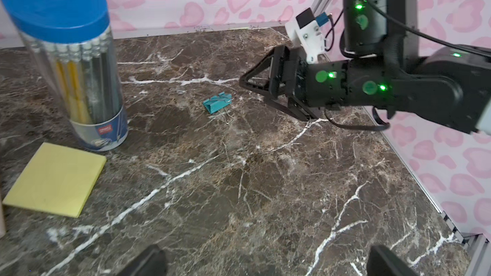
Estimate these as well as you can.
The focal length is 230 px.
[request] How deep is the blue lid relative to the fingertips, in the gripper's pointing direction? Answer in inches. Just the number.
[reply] 5.6
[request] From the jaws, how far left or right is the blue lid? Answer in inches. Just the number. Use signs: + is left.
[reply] 6.7
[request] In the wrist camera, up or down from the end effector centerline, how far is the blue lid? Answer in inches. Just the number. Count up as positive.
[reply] 3.5
